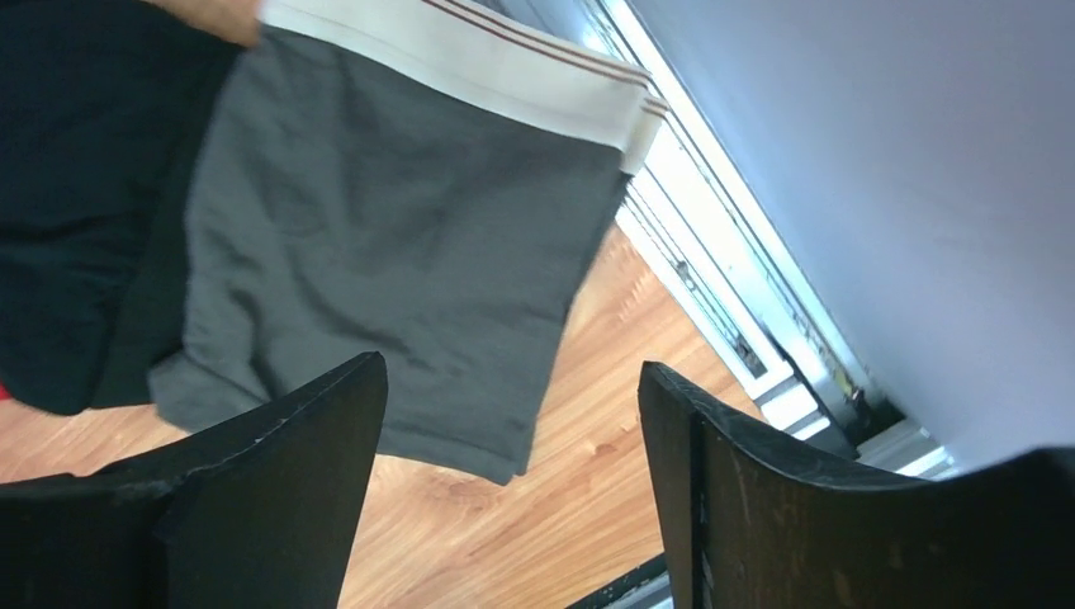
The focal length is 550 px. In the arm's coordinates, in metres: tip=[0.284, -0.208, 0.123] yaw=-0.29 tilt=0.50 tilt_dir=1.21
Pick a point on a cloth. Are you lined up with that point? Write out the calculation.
Cloth: pixel (427, 146)
Where the gripper would land: (512, 262)
Error right in the picture ≈ -0.033 m
Error up in the picture ≈ 0.050 m
Picture right, in the arm's axes = (cos(yaw), sin(yaw)) = (cos(-0.29), sin(-0.29)) = (0.958, -0.286)
Picture up, in the arm's axes = (-sin(yaw), cos(yaw)) = (0.286, 0.958)
Move = error right × picture right + error up × picture up = -0.033 × (0.958, -0.286) + 0.050 × (0.286, 0.958) = (-0.017, 0.057) m
Target = tip + move = (0.284, -0.208) + (-0.017, 0.057) = (0.267, -0.151) m
Length of the move = √((-0.017)² + 0.057²) = 0.059 m
Lined up (within 0.02 m)? 0.059 ≥ 0.02, so no
